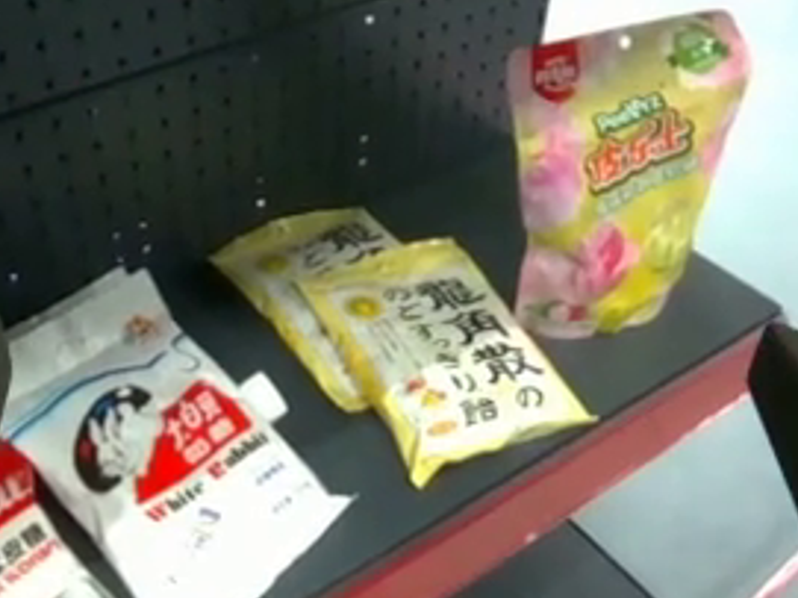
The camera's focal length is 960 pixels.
Viewed in portrait after an anticlockwise quarter-turn, does the white candy bag located at (181, 481) lie toward the bottom or top?

bottom

To move the white candy bag located at (181, 481) away from the middle of the image, do I slide it right or left?

left

